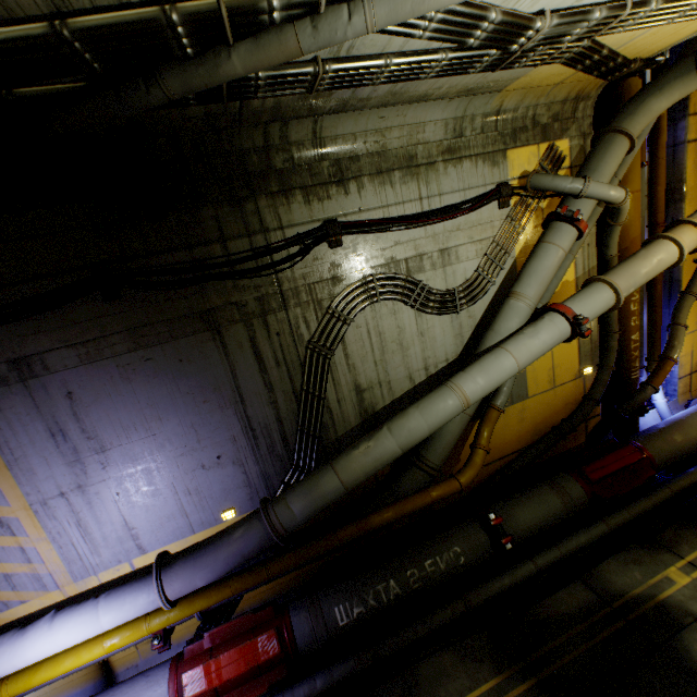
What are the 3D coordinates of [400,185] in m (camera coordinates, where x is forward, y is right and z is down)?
(5.25, 0.78, -2.45)

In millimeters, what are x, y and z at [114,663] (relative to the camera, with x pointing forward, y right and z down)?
(5348, -3585, 4838)

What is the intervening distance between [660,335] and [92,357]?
35.4 feet

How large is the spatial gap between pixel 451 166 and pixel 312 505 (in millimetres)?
5375

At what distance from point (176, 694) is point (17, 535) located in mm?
2926

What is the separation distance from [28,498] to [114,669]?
3.12 meters

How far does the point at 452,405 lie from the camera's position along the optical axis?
4.85 meters

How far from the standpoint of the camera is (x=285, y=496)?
4.55 metres

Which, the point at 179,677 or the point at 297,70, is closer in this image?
the point at 297,70

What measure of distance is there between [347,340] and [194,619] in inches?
202

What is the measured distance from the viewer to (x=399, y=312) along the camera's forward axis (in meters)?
5.66

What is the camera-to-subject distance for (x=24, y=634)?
3.80 m

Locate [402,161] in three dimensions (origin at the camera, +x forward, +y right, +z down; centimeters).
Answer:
(518, 80, -278)

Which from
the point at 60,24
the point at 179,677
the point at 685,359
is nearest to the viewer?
the point at 60,24

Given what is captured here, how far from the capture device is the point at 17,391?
14.1 ft

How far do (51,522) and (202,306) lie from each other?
3.54 meters

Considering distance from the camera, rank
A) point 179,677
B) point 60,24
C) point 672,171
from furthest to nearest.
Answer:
point 672,171
point 179,677
point 60,24

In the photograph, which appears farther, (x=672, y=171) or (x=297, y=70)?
(x=672, y=171)

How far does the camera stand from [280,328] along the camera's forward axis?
5121 mm

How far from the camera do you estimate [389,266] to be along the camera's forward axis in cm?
545

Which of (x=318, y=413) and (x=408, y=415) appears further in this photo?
(x=318, y=413)

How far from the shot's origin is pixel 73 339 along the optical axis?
14.3 feet

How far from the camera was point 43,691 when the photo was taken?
5.11m
